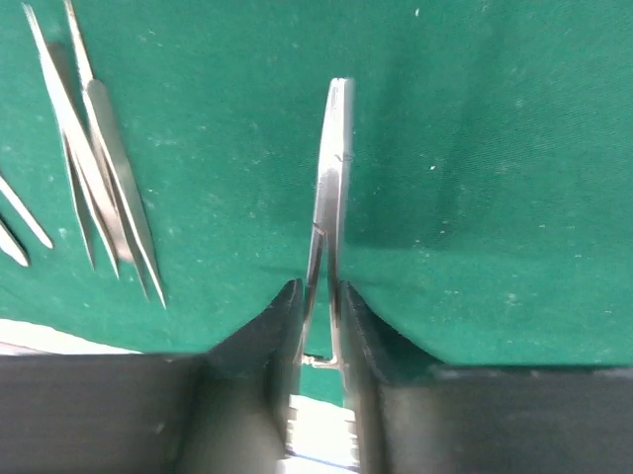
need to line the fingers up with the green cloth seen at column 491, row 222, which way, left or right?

Right

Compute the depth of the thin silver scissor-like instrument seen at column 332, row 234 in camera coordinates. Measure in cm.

Around 14 cm

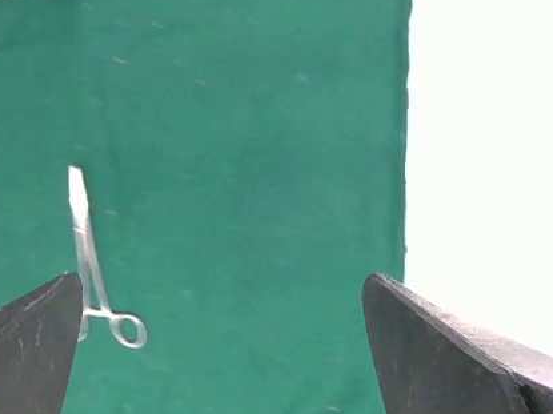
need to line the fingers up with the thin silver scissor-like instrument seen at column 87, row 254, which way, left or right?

Left

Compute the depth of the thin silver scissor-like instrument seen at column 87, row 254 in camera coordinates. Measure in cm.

Around 36 cm

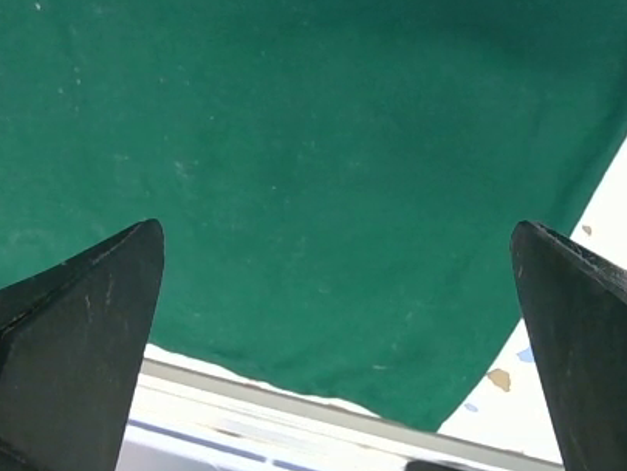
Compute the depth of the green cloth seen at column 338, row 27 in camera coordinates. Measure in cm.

Around 18 cm

